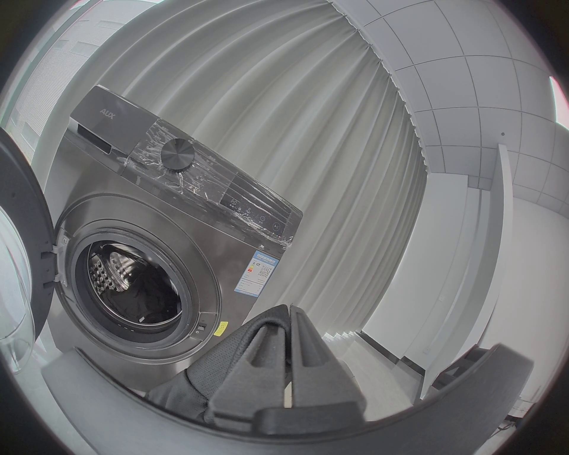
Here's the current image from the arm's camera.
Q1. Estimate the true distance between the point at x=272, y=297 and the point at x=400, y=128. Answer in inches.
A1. about 80.3 inches

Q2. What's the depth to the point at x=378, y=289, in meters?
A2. about 1.739 meters

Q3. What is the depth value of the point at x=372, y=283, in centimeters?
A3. about 158.0 centimeters

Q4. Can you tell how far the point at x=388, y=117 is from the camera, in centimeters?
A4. about 109.6 centimeters

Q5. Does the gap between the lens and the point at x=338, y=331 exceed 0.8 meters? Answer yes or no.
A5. yes

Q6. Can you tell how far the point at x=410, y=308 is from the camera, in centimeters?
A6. about 154.9 centimeters

